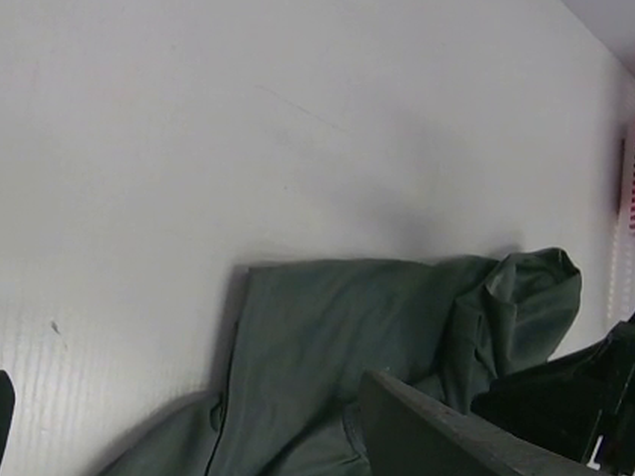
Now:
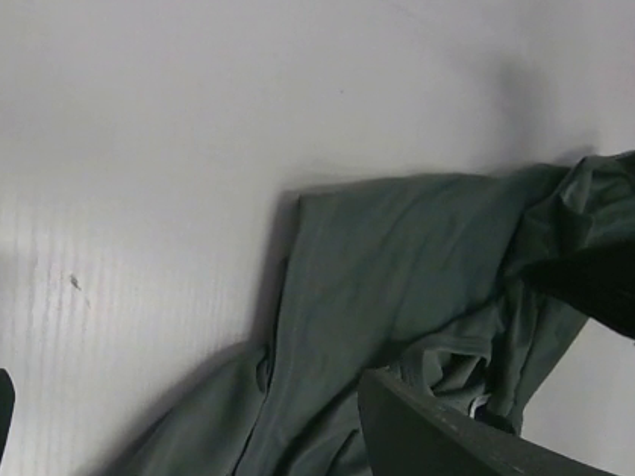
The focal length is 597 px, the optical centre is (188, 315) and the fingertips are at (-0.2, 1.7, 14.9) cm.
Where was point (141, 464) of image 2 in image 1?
out of view
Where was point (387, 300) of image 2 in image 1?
[331, 363]
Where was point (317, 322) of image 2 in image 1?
[266, 376]
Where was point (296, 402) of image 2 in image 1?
[249, 447]
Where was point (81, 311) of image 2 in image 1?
[59, 352]
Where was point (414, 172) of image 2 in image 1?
[353, 256]
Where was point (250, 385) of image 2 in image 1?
[205, 427]
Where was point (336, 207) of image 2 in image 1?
[278, 279]
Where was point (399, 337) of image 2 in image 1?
[344, 395]
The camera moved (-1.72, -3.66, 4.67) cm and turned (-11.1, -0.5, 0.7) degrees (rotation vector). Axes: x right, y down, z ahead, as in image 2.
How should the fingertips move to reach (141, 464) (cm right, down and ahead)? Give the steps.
Same point in image 1: out of view, so can't triangulate
Estimated depth ≈ 26.0 cm
Right of the camera = (x − centre x) × depth / focal length = (141 − 188) × 26.0 / 597 = -2.0 cm
Down from the camera = (y − centre y) × depth / focal length = (464 − 315) × 26.0 / 597 = 6.5 cm
From the fingertips = (right, down, depth) − fingertips = (-2.0, 6.5, 26.0) − (-0.2, 1.7, 14.9) = (-1.8, 4.8, 11.1) cm
Between the fingers? no
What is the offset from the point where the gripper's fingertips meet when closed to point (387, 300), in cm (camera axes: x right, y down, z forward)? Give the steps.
Same point in image 1: (331, 363)
Lens distortion: small
Corrected for the turn = (331, 363) rotated by (11.1, 0.5, -0.7) degrees = (337, 245)
Disparity in y = 245 − 300 = -55 px
Pixels from centre = 245 − 315 = -70 px
Depth = (focal length × move down − pixels from centre × move ahead) / disparity = (597 × (-3.66) − (-70) × 4.67) / (-55) = (-2185.02 − (-326.9)) / (-55) = -1858.12 / (-55) = 33.8 cm
Right of the camera = (x − centre x) × depth / focal length = (387 − 188) × 33.8 / 597 = 11.3 cm
Down from the camera = (y − centre y) × depth / focal length = (300 − 315) × 33.8 / 597 = -0.8 cm
From the fingertips = (right, down, depth) − fingertips = (11.3, -0.8, 33.8) − (-0.2, 1.7, 14.9) = (11.5, -2.5, 18.9) cm
Between the fingers? no
